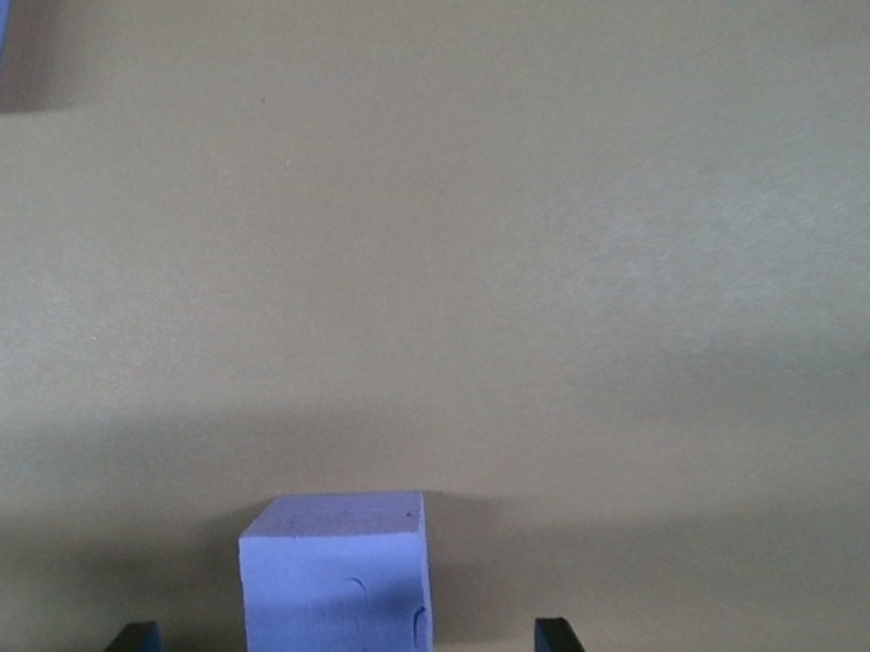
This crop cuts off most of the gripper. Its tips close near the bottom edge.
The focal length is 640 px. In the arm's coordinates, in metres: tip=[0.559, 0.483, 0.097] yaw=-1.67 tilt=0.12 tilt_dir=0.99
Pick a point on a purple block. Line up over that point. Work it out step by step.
Purple block: at (334, 565)
Going straight down, the gripper lands at: (368, 579)
Offset right in the image: about -0.011 m
Offset up in the image: about 0.004 m
Image right, in the arm's axes = (cos(yaw), sin(yaw)) = (cos(-1.67), sin(-1.67)) = (-0.099, -0.995)
Image up, in the arm's axes = (-sin(yaw), cos(yaw)) = (0.995, -0.099)
Move = offset right * image right + offset up * image up = -0.011 * (-0.099, -0.995) + 0.004 * (0.995, -0.099) = (0.005, 0.011) m
Target = tip + move = (0.559, 0.483) + (0.005, 0.011) = (0.564, 0.494) m
Length of the move = sqrt(0.005^2 + 0.011^2) = 0.012 m
Lined up before the move (within 0.02 m)? 0.012 < 0.02, so yes
